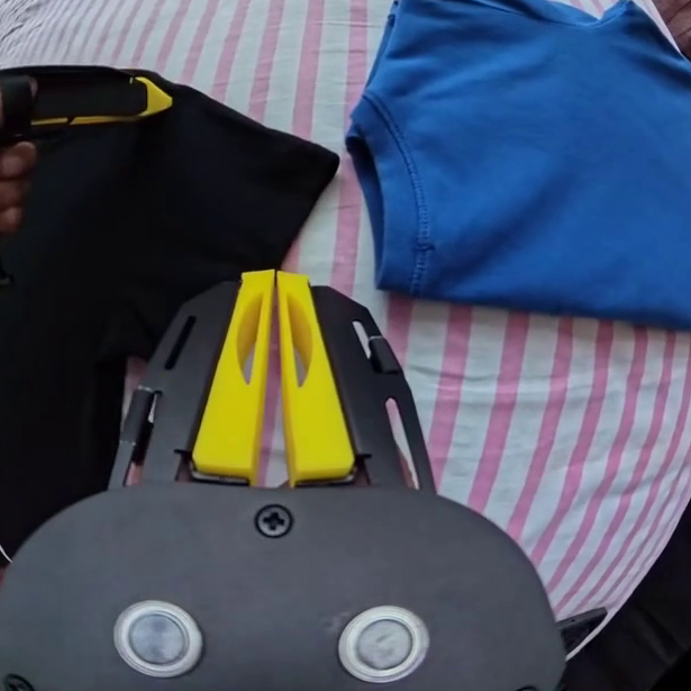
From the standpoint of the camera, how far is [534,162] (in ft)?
0.53

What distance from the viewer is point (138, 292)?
205 millimetres

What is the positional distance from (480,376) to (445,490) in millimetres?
80

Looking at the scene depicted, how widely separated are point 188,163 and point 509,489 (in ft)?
1.11

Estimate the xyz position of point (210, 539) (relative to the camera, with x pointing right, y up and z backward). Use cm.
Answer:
(-2.1, -3.4, -4.6)

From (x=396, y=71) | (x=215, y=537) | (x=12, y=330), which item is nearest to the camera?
(x=215, y=537)

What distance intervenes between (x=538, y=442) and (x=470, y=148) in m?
0.20

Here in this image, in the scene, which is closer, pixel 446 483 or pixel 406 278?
pixel 406 278

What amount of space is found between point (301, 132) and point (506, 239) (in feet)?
0.53

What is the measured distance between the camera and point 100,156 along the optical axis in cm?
19.1

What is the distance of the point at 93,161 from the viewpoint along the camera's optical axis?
0.630ft

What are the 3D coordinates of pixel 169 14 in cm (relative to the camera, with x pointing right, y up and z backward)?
(-17.5, 35.5, -17.2)

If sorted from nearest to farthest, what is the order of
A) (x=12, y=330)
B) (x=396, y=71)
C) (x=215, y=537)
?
(x=215, y=537)
(x=396, y=71)
(x=12, y=330)

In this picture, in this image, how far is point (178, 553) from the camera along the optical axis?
0.140 feet

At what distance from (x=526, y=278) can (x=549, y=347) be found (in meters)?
0.05

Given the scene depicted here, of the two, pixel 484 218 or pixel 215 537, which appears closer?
pixel 215 537

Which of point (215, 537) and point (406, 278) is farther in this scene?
point (406, 278)

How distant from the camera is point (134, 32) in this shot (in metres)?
0.17

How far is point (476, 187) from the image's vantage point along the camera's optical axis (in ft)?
0.55

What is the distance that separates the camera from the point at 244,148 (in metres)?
0.19

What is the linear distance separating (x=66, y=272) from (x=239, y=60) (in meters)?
0.26

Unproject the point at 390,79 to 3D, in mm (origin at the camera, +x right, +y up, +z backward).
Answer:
(41, 175, -163)

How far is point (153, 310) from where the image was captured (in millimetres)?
205
